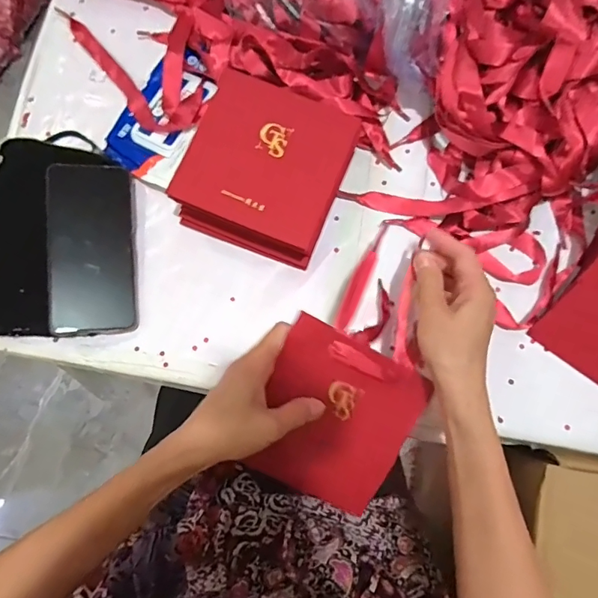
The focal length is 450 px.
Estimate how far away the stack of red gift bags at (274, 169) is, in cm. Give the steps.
Edges: (292, 91), (230, 243)
Real size parallel to the image plane ~ 16.1 cm
Size in pixels = sqrt((292 - 230)**2 + (243 - 91)**2) = 164 px
Depth = focal length * real size / size in pixels = 450 * 16.1 / 164 = 44.2 cm
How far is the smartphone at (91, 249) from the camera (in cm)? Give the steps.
Edges: (88, 165), (93, 333)
Real size parallel to the image plane ~ 16.7 cm
Size in pixels = sqrt((93 - 88)**2 + (333 - 165)**2) = 168 px
Depth = focal length * real size / size in pixels = 450 * 16.7 / 168 = 44.7 cm
